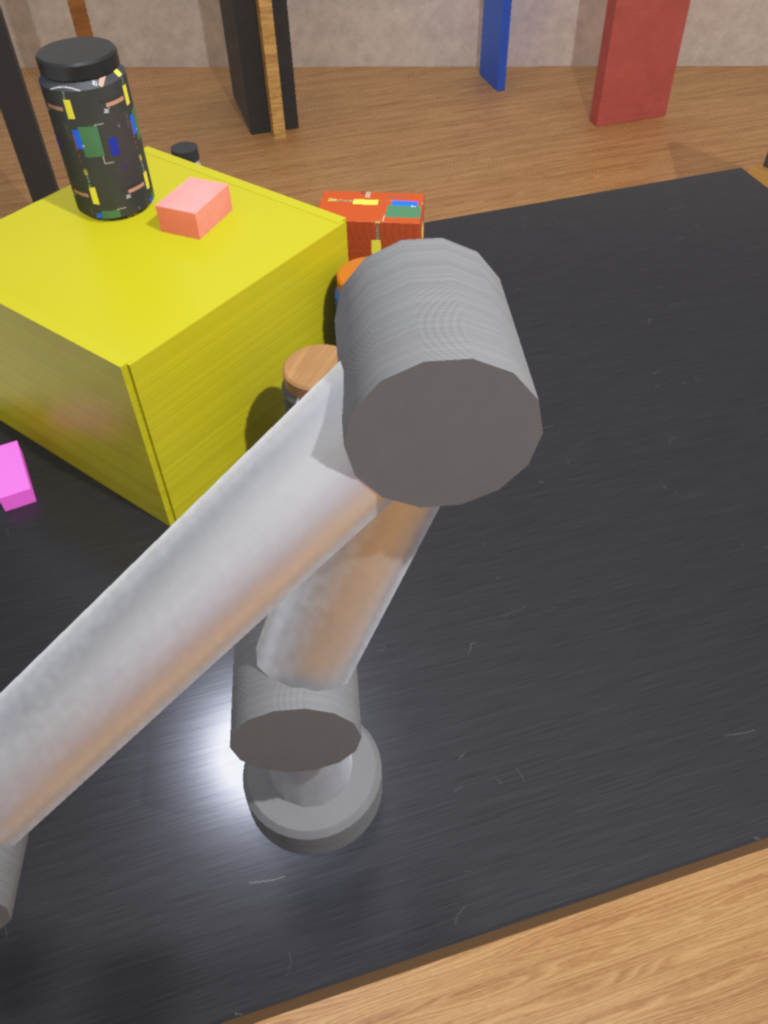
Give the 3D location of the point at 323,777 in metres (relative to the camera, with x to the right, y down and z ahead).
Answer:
(-0.039, 0.170, 0.535)

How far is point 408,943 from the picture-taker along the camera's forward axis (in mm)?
535

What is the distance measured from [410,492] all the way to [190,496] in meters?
0.490

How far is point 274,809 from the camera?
560 millimetres

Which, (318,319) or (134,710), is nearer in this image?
(134,710)

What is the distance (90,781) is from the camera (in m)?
0.613

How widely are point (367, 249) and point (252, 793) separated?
0.550 metres

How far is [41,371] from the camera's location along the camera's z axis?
743mm

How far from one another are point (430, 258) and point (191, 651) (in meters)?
0.186

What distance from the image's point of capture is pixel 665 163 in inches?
124.68

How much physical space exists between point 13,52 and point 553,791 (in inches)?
95.44

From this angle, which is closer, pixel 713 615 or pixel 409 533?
pixel 409 533

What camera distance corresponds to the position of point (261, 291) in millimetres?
735

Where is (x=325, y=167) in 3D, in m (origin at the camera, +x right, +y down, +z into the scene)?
(-0.224, -1.319, 3.206)

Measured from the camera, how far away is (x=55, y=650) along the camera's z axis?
36.1 centimetres

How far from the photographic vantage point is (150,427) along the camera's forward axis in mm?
696

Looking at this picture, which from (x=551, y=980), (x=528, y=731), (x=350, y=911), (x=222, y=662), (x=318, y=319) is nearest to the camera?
(x=350, y=911)
